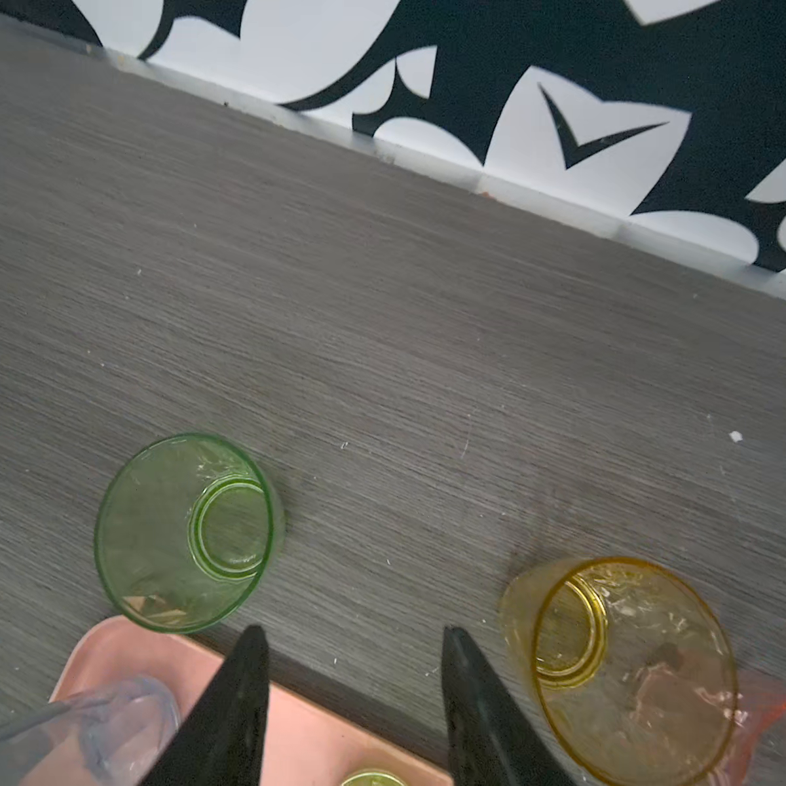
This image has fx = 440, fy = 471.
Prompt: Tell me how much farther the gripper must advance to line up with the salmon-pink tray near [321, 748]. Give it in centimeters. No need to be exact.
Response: ~8 cm

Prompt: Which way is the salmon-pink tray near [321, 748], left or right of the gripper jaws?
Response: left

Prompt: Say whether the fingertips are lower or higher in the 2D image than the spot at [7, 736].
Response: higher

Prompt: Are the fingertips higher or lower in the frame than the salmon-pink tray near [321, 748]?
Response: higher

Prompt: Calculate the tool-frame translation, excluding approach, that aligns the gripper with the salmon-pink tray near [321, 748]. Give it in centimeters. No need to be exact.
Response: left: 2 cm and down: 20 cm

